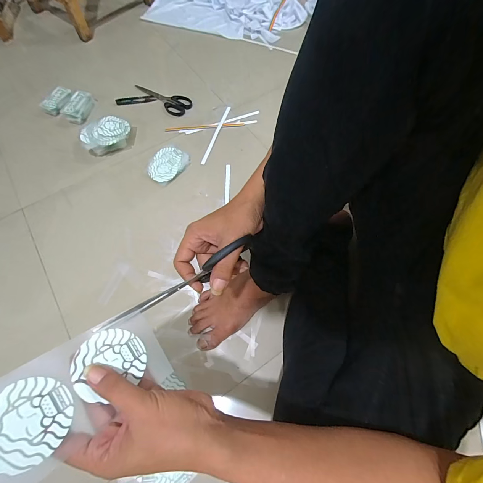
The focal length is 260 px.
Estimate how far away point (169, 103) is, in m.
0.76
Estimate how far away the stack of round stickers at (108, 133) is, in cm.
67.3
